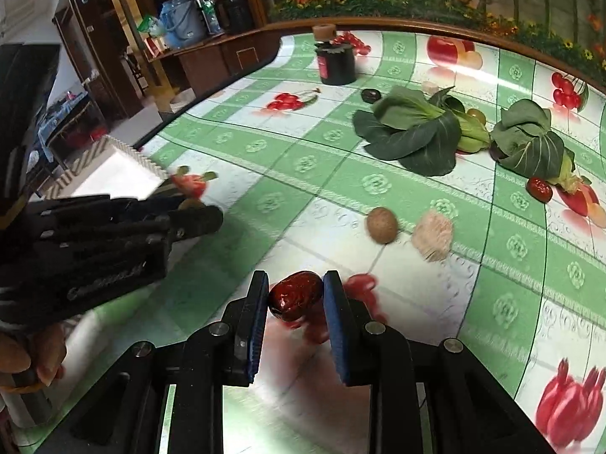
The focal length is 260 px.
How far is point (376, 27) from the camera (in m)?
0.821
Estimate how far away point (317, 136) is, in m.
0.264
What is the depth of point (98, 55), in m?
2.224
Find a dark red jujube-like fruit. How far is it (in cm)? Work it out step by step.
Pixel: (299, 291)
Edge pixels: (274, 315), (315, 273)
Apparent size = √((315 - 274)² + (315 - 273)²) = 59 px
Actual size ≈ 2.7 cm
Depth = focal length × actual size / apparent size = 260 × 2.7 / 59 = 11.9 cm
